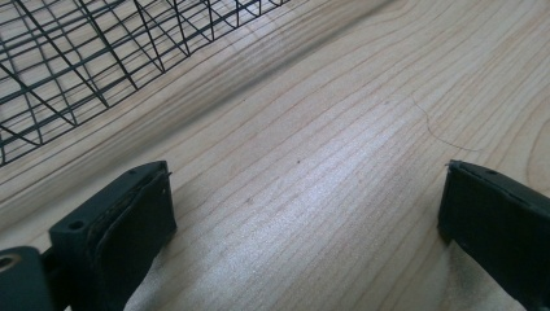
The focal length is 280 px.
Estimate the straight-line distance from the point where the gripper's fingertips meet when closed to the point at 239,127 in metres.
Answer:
0.031

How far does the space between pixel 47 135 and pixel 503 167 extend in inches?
7.13

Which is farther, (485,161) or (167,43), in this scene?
(167,43)

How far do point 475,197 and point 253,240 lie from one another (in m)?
0.066

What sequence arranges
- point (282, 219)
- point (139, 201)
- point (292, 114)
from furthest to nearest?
point (292, 114) → point (282, 219) → point (139, 201)

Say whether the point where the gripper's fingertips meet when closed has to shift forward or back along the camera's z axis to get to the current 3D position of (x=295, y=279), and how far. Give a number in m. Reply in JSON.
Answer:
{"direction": "back", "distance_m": 0.023}

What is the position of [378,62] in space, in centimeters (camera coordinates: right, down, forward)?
(4.8, -4.4, 13.2)

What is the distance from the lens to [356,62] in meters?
0.132

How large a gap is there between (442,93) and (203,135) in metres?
0.106

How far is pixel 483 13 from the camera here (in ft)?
0.484

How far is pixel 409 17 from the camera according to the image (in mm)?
147

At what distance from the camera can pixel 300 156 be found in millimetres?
110

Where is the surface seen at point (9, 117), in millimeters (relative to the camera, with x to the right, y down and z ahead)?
(-115, -17, 122)

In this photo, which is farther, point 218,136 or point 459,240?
point 218,136

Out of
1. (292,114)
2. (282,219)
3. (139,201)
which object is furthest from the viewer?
(292,114)

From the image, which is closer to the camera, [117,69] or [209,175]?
[209,175]

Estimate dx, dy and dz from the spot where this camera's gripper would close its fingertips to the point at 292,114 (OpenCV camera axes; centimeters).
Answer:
(-0.2, -2.5, 0.6)

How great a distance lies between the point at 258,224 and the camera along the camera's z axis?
0.098 metres

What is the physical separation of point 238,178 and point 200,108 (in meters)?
0.037

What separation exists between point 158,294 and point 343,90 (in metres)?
0.106

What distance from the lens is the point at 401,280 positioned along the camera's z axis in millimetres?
89

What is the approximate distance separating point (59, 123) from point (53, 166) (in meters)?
0.019

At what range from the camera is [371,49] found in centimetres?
13.6

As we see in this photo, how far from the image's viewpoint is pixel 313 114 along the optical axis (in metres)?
0.119

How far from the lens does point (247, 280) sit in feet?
0.296

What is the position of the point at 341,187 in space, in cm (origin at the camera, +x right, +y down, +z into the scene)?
(2.5, 1.2, 10.4)

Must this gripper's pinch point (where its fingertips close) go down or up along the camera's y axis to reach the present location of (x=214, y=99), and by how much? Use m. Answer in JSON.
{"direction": "up", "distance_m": 0.032}
